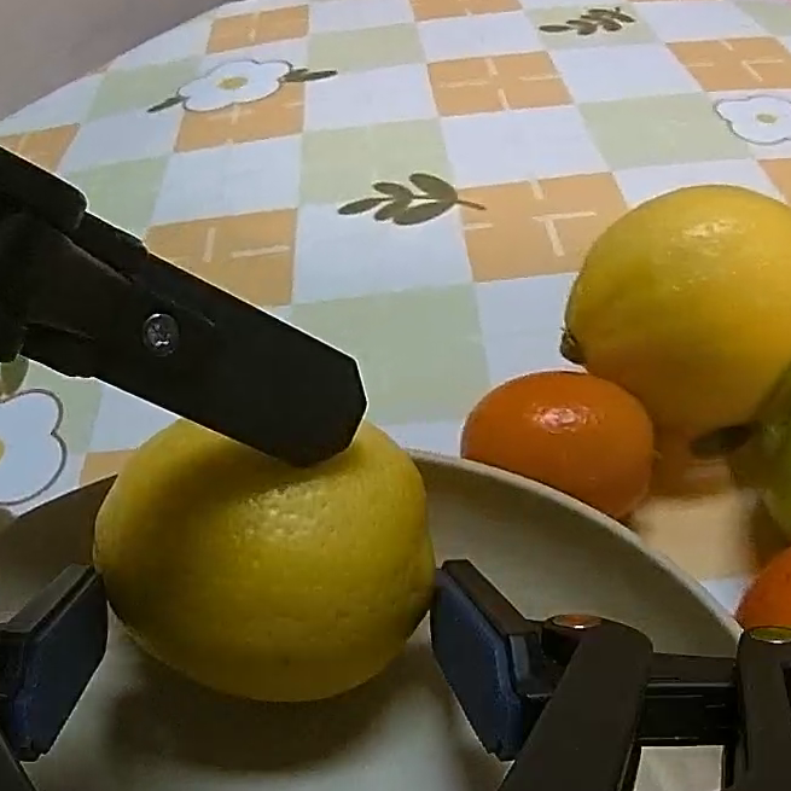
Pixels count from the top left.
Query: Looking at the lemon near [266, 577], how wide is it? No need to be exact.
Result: about 51 mm
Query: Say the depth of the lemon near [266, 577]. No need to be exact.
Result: about 122 mm
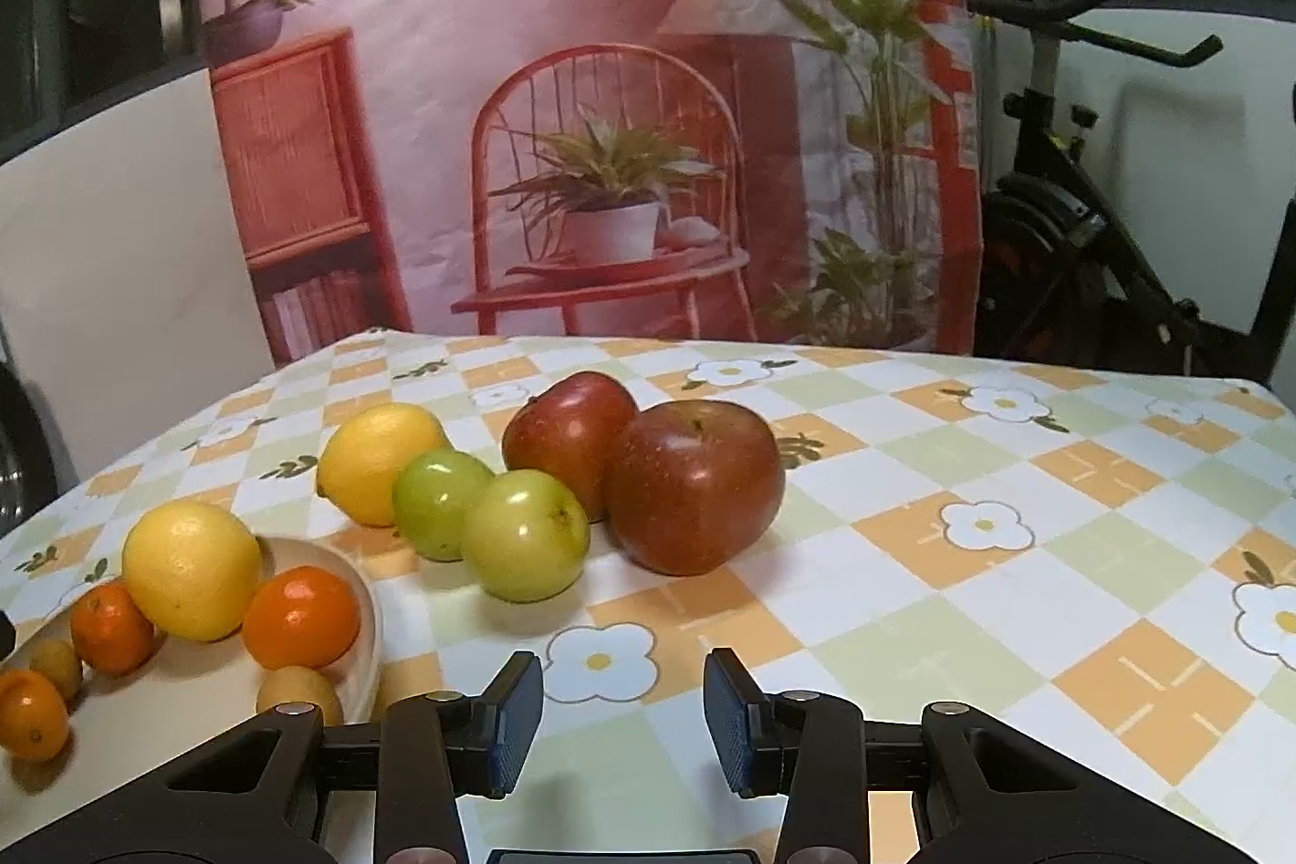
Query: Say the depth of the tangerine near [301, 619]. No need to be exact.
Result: about 199 mm
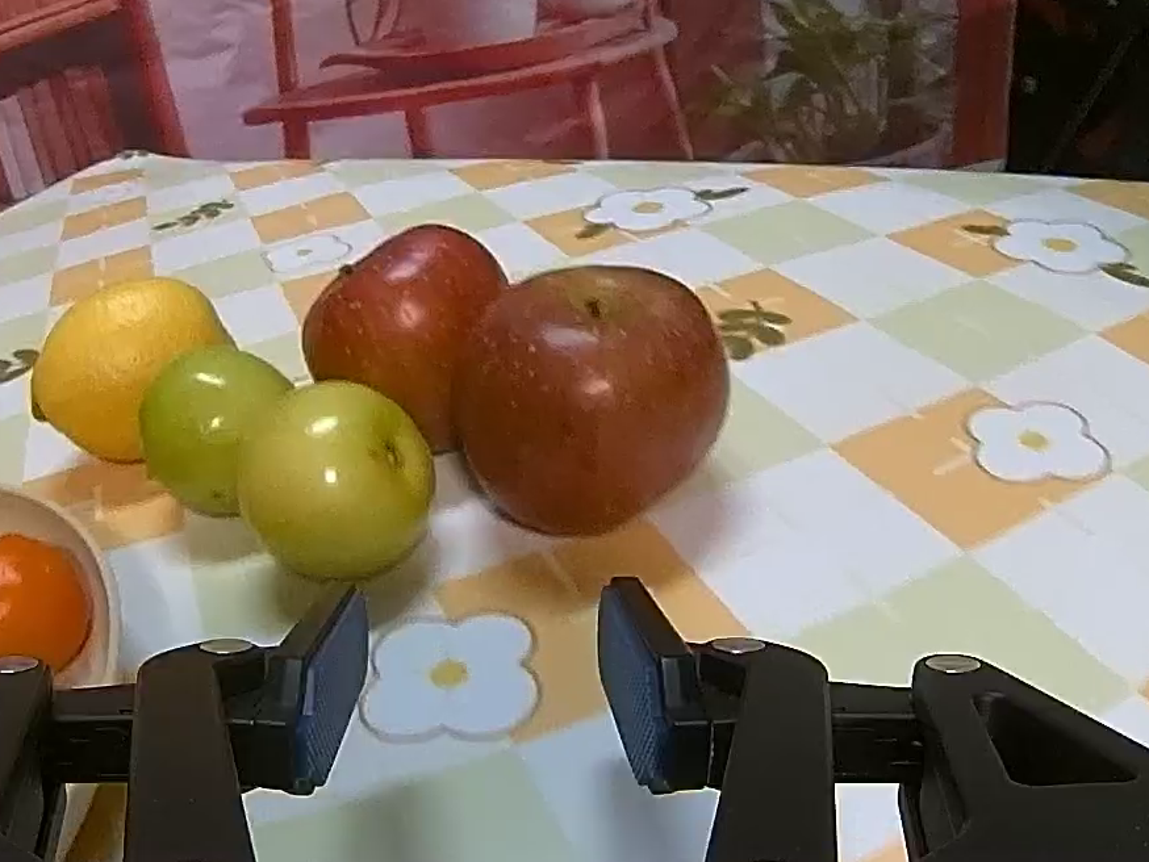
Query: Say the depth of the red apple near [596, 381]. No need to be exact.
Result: about 207 mm
